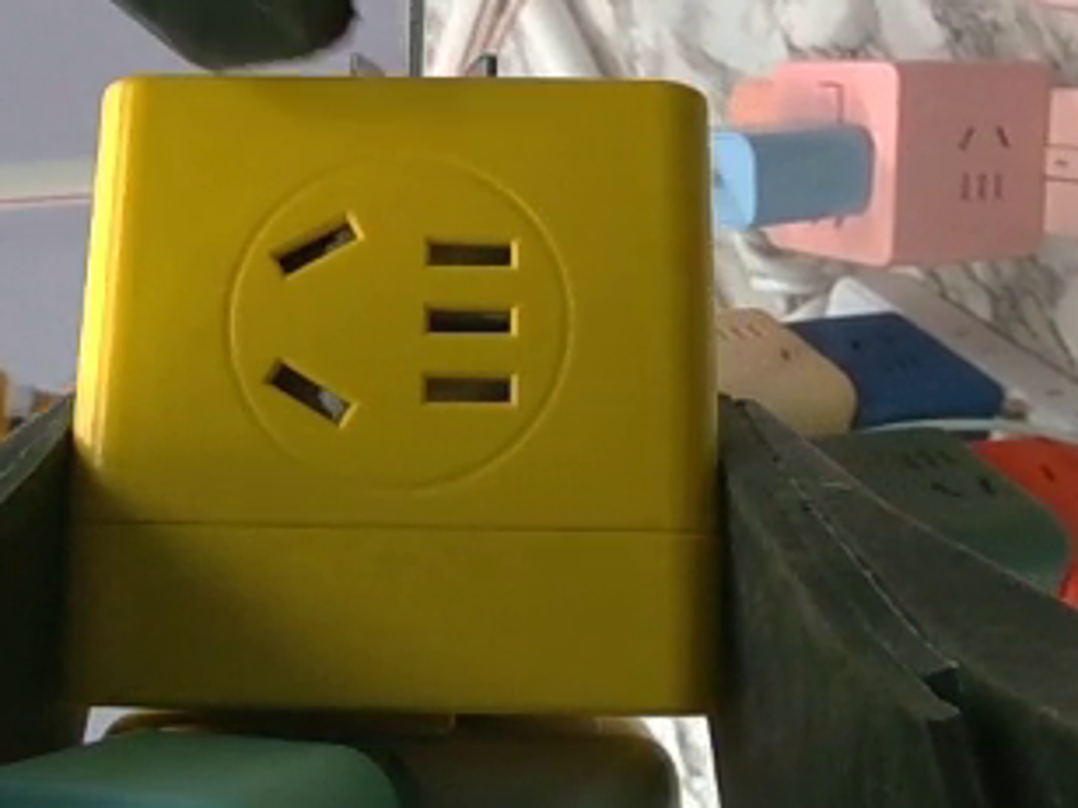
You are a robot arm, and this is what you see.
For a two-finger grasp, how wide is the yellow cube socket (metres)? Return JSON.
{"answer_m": 0.057}
